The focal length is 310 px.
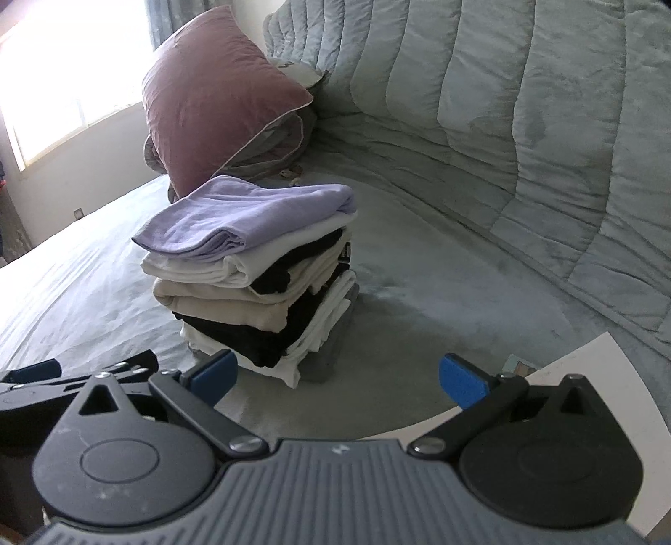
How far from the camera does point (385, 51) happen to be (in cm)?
51.1

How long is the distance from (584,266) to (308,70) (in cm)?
81.8

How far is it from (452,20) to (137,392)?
58.6cm

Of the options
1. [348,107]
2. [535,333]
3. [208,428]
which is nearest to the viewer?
[208,428]

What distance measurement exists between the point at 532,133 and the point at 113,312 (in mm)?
717

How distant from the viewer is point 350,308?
0.378 metres

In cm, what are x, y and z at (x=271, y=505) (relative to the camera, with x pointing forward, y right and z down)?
(3.9, -1.0, 3.7)

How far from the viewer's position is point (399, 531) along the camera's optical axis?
34 millimetres

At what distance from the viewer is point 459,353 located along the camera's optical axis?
290mm

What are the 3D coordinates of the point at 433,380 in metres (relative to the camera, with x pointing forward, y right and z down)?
(0.275, 0.093, 0.102)

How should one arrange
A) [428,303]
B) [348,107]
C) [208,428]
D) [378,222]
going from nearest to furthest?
[208,428]
[428,303]
[378,222]
[348,107]

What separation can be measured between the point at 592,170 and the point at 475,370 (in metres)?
0.321

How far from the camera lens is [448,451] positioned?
5.3 centimetres

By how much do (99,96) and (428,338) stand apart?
279.6cm

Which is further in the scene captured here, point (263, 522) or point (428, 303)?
point (428, 303)

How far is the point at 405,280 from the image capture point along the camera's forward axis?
39.6 cm

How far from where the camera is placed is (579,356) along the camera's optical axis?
230 millimetres

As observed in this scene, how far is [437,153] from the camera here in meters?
0.485

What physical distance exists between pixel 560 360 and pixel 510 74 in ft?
1.155

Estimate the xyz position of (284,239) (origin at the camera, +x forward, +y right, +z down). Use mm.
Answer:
(244, -41, -26)

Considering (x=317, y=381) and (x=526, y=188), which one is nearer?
(x=317, y=381)

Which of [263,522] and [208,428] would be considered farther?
[208,428]

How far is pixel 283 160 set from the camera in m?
0.839
